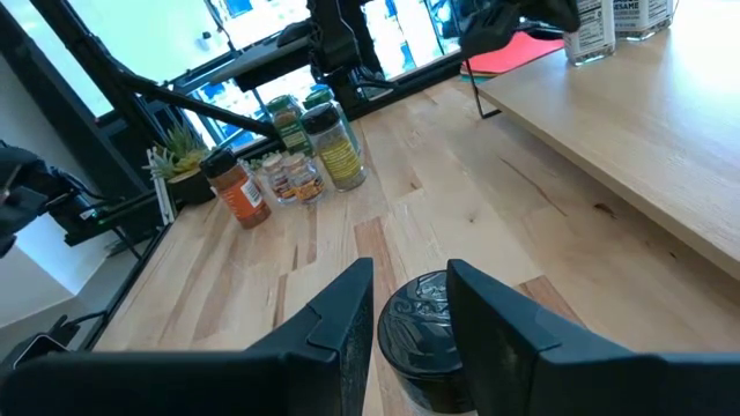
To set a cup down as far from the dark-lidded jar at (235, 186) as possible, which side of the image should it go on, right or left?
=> right
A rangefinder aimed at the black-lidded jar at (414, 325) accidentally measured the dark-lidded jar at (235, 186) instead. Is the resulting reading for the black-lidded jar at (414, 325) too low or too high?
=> too high
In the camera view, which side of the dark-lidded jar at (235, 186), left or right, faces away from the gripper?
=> left
